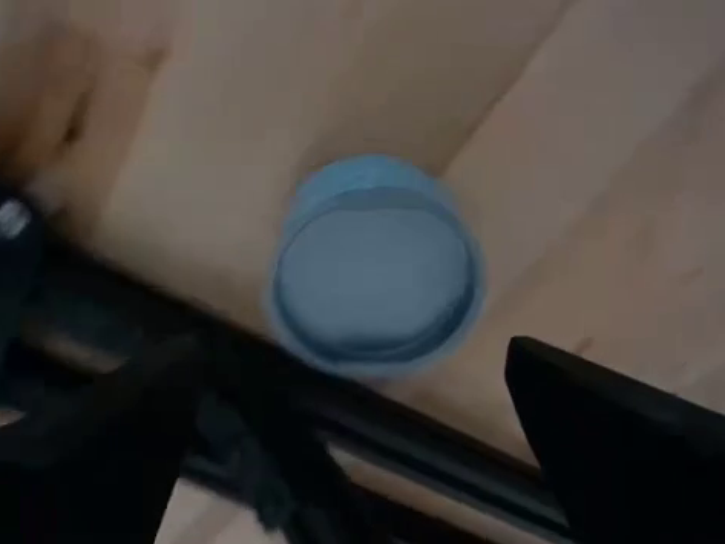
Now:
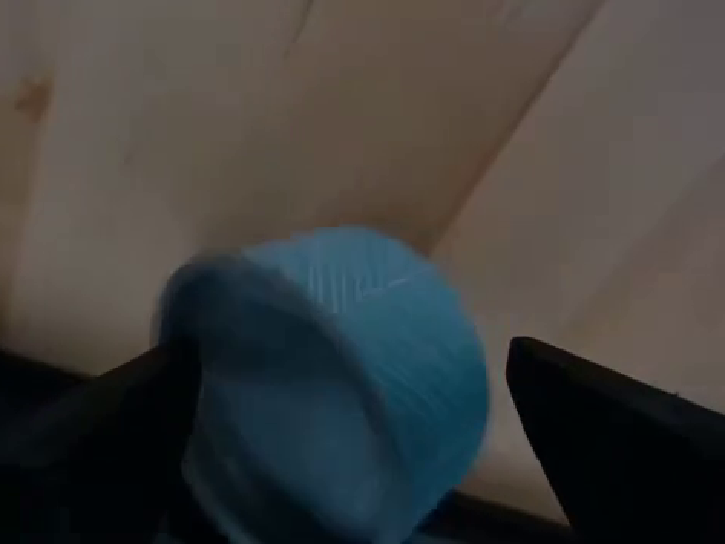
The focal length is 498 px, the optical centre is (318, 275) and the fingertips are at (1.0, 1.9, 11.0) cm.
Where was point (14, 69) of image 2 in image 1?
[144, 31]
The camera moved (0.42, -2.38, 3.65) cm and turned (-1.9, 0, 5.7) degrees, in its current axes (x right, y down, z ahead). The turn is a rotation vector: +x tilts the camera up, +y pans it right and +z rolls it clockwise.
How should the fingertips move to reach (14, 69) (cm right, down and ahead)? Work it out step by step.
Match in image 1: (144, 31)
Lens distortion: small
Without the rotation = (144, 31) rotated by (1.9, 0, -5.7) degrees = (117, 29)
Parallax in x = 117 - 14 = 103 px
Pixels from centre = 117 - 318 = -201 px
Depth = (focal length * move right - pixels from centre * move ahead) / parallax = (498 * 0.42 - (-201) * 3.65) / 103 = (209.16 - (-733.65)) / 103 = 942.81 / 103 = 9.2 cm
Right of the camera = (x - centre x) * depth / focal length = (14 - 318) * 9.2 / 498 = -5.6 cm
Down from the camera = (y - centre y) * depth / focal length = (69 - 275) * 9.2 / 498 = -3.8 cm
From the fingertips = (right, down, depth) - fingertips = (-5.6, -3.8, 9.2) - (1.0, 1.9, 11.0) = (-6.6, -5.7, -1.8) cm
Would closing now pinch that exact spot? no
